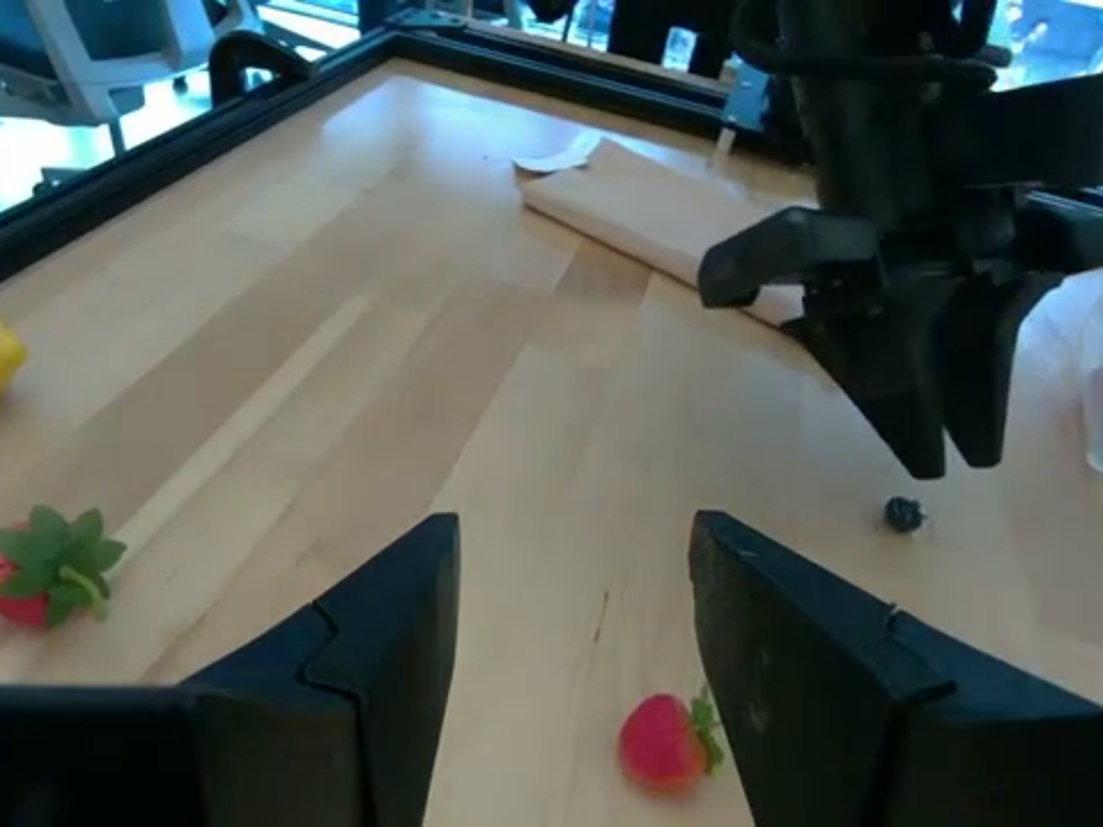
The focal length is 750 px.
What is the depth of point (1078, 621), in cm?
29.9
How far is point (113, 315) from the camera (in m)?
0.352
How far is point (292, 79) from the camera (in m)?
0.566
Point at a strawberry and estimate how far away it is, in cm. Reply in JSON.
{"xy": [47, 554], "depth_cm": 22.1}
